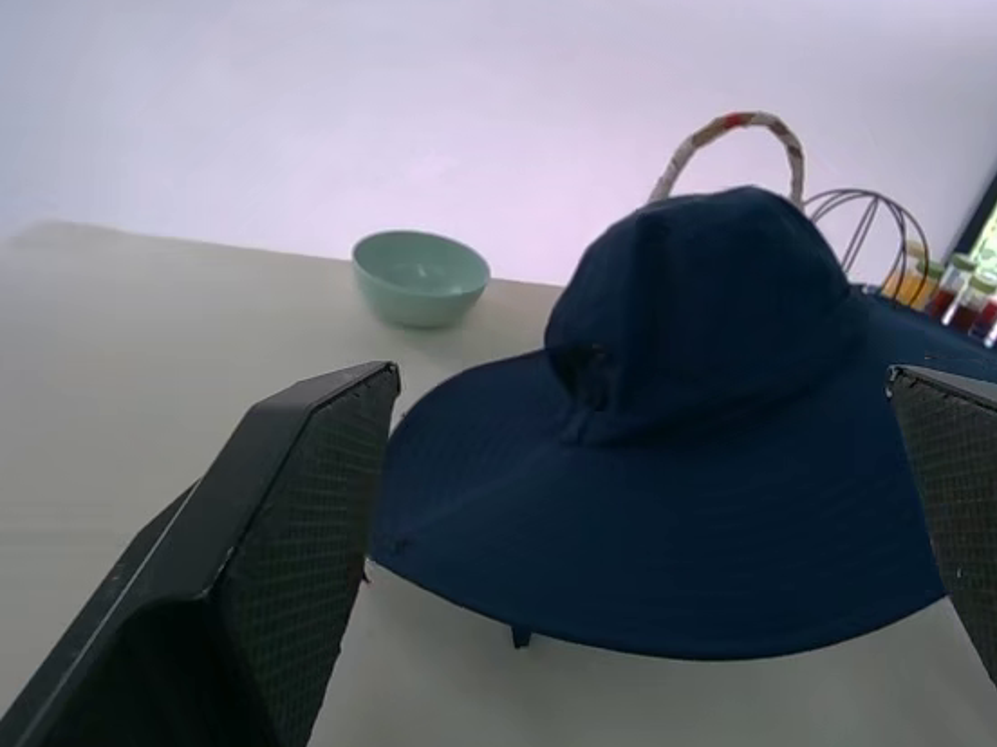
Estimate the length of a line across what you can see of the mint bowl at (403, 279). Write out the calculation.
Actual span ~ 12.1 cm
Endpoints: (356, 279), (488, 279)
Span in pixels = 488 - 356 = 132 px
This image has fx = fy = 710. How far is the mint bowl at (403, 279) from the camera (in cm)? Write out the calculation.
Depth = focal length * actual span / span in pixels = 710 * 12.1 / 132 = 65.1 cm
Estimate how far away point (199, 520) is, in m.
0.064
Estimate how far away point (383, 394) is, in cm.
9.8
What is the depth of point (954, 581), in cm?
8.6
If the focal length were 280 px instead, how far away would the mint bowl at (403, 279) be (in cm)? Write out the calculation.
Depth = focal length * actual span / span in pixels = 280 * 12.1 / 132 = 25.7 cm
